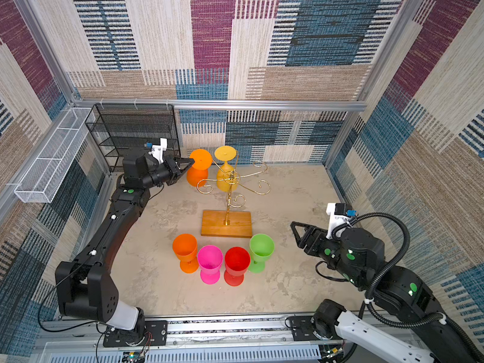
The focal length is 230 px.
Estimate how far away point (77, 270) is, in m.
0.452
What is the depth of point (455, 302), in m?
0.630
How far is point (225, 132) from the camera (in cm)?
112.2
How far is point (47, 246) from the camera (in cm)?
80.4
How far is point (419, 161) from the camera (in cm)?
72.2
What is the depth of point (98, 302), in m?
0.429
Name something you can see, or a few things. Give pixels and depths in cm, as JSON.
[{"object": "red plastic wine glass", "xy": [237, 259], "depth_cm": 78.0}, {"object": "pink plastic wine glass", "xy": [210, 257], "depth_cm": 81.7}, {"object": "white wire mesh basket", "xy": [40, 184], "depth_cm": 71.3}]
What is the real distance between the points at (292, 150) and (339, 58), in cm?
46.3
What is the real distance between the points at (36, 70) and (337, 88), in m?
1.122
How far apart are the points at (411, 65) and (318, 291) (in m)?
0.820
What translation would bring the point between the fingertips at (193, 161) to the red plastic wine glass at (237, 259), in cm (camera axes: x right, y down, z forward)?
14.9, 33.0, 3.1
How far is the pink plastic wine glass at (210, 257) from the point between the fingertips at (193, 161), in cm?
34.7
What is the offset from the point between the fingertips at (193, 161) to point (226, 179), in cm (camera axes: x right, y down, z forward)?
11.0, 5.9, 0.4
